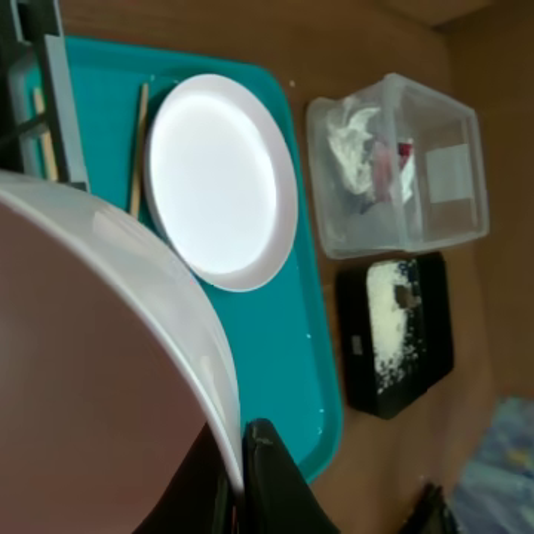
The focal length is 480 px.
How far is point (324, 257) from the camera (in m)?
0.56
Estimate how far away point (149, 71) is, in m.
0.37
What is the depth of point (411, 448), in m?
0.70
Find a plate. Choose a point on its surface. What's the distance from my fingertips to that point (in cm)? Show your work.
Where the fingertips would meet: pixel (233, 439), depth ≈ 9.5 cm
Plate: pixel (218, 163), depth ≈ 42.3 cm
Ahead = object depth - fingertip depth = 42.3 - 9.5 = 32.8 cm
Right of the fingertips ≈ -1.7 cm
Down from the fingertips ≈ -12.5 cm
Distance = √(ahead² + right² + down²) = √(32.8² + (-1.7)² + (-12.5)²) = 35.1 cm
